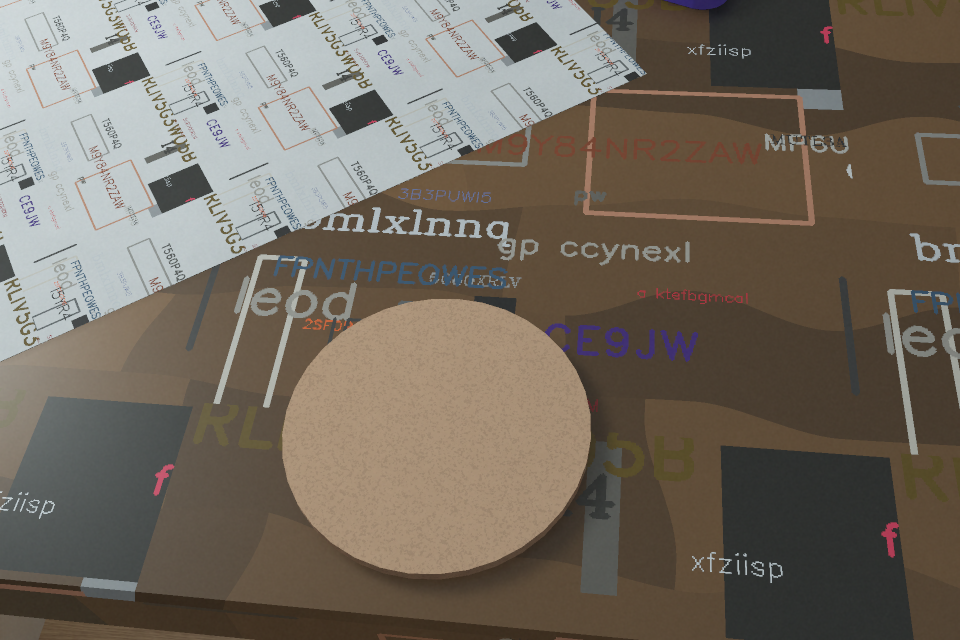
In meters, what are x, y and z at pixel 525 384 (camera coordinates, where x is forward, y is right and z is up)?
(0.287, 0.013, -0.019)

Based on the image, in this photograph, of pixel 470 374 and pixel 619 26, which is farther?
pixel 619 26

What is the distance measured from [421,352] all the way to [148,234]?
0.11 m

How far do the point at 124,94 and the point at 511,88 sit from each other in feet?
0.48

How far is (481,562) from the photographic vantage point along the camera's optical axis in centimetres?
25.7

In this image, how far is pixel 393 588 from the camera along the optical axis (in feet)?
0.85

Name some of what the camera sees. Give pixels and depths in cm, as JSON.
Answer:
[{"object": "coaster", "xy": [437, 438], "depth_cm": 27.8}]

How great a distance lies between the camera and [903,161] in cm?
33.2

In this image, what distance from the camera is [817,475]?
0.27 meters

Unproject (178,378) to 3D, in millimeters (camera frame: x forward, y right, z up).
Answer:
(299, -92, -18)

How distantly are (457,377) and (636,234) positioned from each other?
0.261ft

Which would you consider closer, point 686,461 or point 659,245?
point 686,461

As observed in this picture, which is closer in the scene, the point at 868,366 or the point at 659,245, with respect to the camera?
the point at 868,366

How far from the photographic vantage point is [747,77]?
14.14 inches

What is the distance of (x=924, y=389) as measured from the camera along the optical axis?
0.927ft

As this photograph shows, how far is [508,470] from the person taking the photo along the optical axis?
0.27m

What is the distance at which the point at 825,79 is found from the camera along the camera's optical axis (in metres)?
0.36

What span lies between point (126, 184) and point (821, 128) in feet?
0.80
